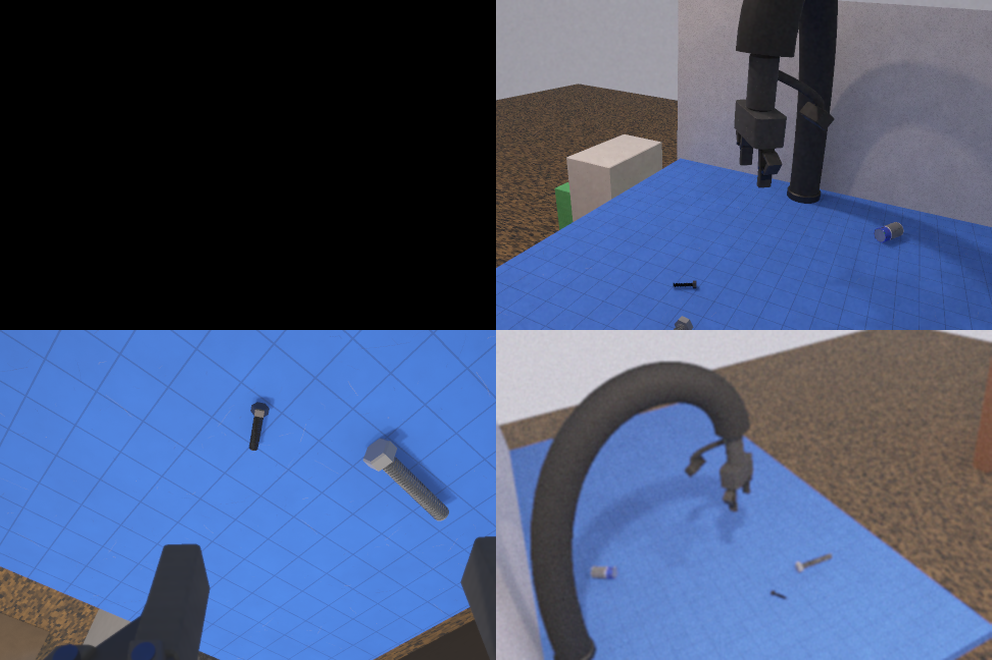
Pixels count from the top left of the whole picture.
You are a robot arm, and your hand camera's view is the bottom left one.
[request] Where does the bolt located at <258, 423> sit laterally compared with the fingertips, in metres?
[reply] 0.040 m left.
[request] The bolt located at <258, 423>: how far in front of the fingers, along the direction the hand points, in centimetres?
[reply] 22.3 cm.
